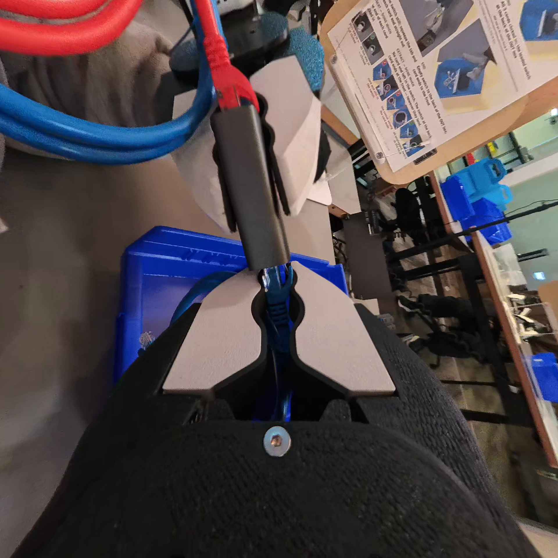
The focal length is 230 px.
- From where this photo was taken, how far away is the surface at (254,345)?
A: 12.8 centimeters
B: 21.1 centimeters
C: 7.7 centimeters
D: 35.0 centimeters
- C: 7.7 centimeters
- is the camera less than 200 centimeters away from the surface at (485,330)
A: Yes
B: No
- A: Yes
- What's the camera's distance to the surface at (357,9)?
A: 71.2 centimeters
B: 124.9 centimeters
C: 40.6 centimeters
- C: 40.6 centimeters
- How far are the surface at (485,330) and the surface at (362,151) from each other?
A: 122.0 centimeters
B: 449.4 centimeters
C: 234.2 centimeters
- A: 122.0 centimeters
